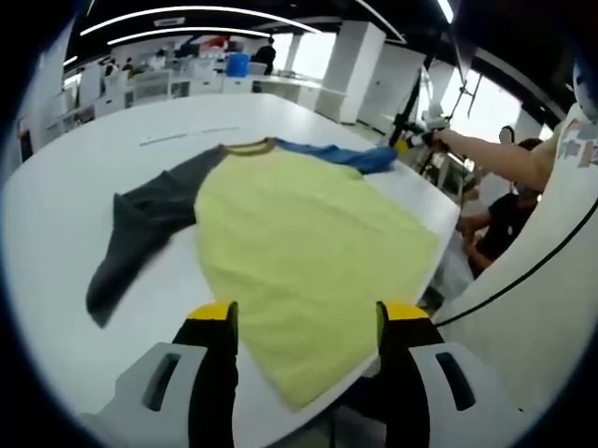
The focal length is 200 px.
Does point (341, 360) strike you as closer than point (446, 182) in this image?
Yes

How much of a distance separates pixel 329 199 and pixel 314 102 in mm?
3174

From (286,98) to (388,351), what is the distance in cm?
332.7

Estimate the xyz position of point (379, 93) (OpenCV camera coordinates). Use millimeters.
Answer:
(1757, -3052, 3817)

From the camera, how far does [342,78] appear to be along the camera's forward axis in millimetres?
3295

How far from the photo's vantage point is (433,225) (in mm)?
363

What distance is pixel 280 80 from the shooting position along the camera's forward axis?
2441 millimetres

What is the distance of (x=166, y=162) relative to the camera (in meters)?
0.301

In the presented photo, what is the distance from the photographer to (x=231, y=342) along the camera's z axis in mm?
79

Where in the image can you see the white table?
[75, 187]

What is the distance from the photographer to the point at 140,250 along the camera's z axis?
160 millimetres

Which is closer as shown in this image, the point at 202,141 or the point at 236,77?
the point at 202,141

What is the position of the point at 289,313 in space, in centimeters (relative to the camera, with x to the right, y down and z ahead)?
(-1.6, 8.7, 17.3)

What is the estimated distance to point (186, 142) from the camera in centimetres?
37.4

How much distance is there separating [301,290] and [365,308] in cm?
7.4

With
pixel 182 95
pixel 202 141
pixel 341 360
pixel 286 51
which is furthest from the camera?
pixel 286 51

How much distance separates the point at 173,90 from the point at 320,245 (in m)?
2.498

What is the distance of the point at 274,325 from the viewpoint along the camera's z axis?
16.0 centimetres

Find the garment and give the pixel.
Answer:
(308, 238)
